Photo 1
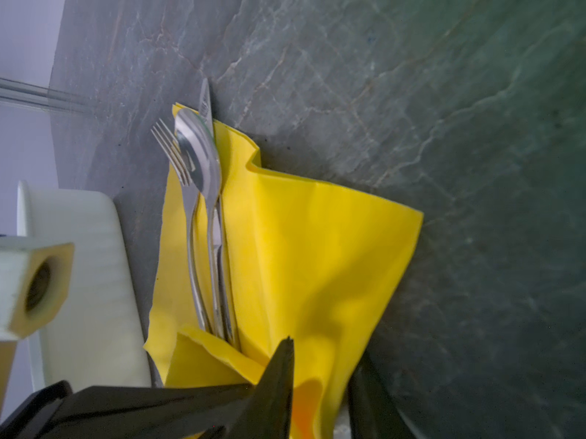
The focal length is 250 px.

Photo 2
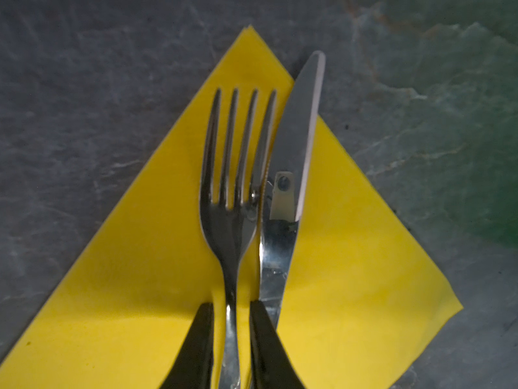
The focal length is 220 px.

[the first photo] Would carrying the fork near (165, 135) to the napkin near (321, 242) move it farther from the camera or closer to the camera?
closer
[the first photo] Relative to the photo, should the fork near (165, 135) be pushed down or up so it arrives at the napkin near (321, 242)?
down
